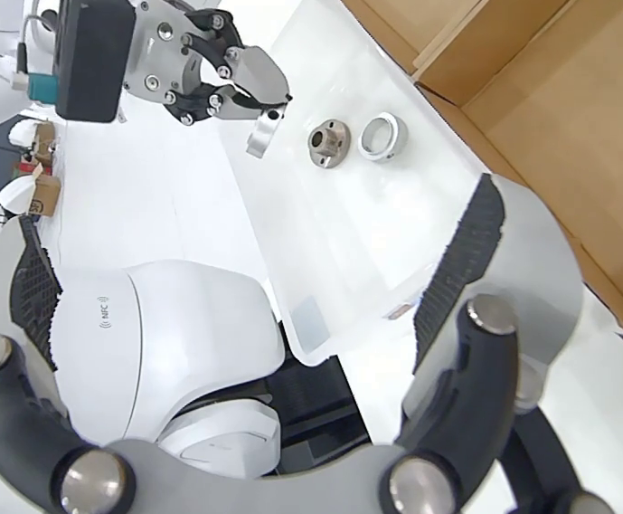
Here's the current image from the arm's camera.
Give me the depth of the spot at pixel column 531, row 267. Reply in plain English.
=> About 8.4 centimetres.
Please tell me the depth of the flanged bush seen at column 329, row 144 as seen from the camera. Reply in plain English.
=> Somewhere near 46.0 centimetres.
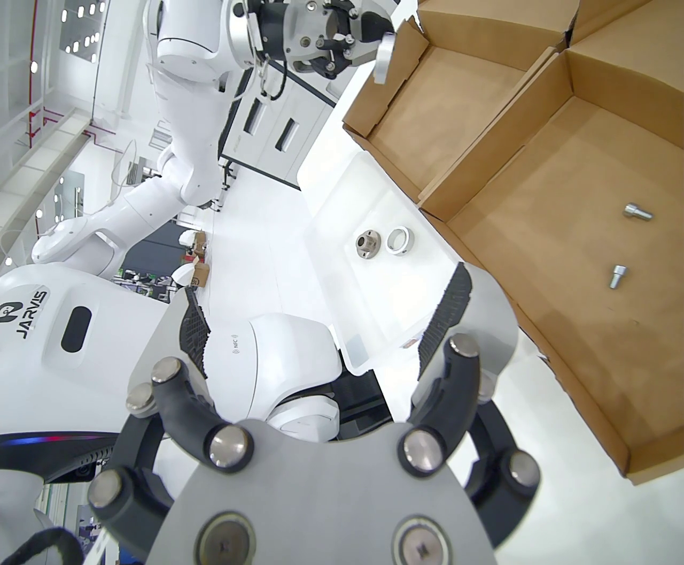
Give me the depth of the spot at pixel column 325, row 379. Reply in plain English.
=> About 51.9 centimetres.
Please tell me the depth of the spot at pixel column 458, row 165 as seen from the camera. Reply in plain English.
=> Somewhere near 30.4 centimetres.
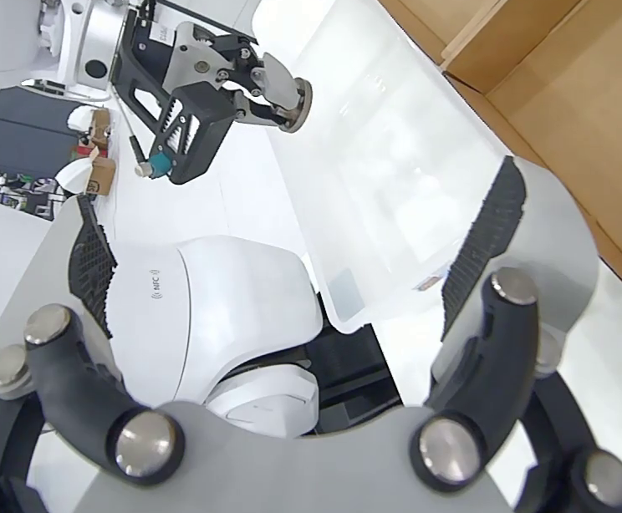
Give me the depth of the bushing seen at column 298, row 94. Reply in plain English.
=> About 34.8 centimetres.
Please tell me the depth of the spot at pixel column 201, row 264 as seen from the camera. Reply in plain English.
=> Somewhere near 52.4 centimetres.
